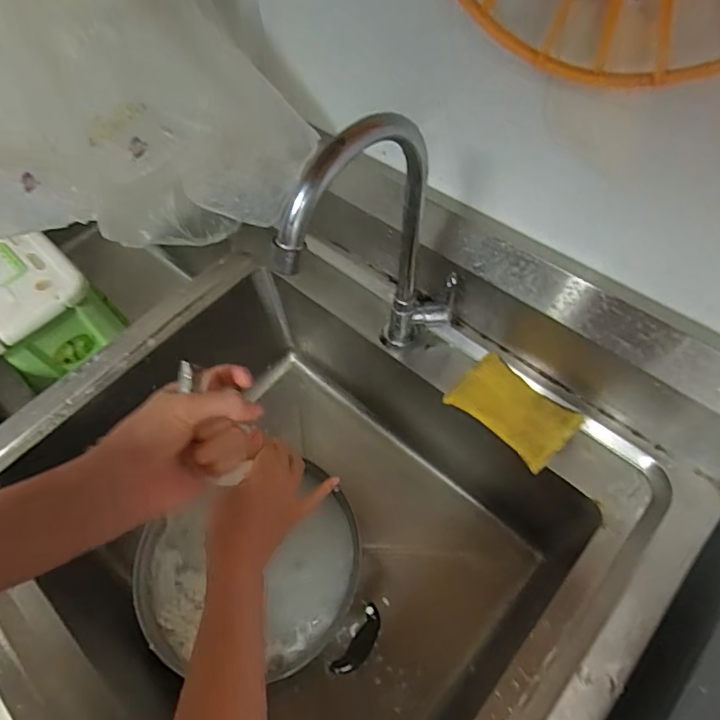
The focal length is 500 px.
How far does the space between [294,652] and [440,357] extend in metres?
0.374

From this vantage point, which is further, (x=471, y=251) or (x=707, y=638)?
(x=471, y=251)

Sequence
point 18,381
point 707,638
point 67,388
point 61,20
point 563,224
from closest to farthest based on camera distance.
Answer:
point 707,638, point 61,20, point 563,224, point 67,388, point 18,381

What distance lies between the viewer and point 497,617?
1.989 feet

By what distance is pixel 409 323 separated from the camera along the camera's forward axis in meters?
0.557

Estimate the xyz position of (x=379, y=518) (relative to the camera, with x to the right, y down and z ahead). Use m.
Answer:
(0.036, 0.287, 0.910)

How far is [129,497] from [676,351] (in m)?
0.415

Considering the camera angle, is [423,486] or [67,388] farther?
[423,486]

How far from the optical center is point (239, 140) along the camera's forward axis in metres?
0.479

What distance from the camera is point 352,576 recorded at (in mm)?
593

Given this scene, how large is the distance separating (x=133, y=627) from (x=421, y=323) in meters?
0.468

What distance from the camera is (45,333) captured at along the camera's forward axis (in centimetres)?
72.7

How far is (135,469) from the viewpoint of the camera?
287mm

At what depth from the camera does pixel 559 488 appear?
0.568 m

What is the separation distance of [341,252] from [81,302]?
40.1 cm

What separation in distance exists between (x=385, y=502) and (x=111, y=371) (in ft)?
1.734

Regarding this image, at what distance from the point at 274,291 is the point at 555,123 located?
40.6 cm

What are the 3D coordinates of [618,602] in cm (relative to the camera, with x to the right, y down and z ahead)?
(21.8, 20.4, 42.1)

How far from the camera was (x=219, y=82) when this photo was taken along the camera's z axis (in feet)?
1.459

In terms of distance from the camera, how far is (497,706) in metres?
0.395

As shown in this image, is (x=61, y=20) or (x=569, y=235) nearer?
(x=61, y=20)

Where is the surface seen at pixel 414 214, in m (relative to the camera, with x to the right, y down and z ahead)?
(0.046, -0.124, 0.424)

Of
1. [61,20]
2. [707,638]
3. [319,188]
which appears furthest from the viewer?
[61,20]
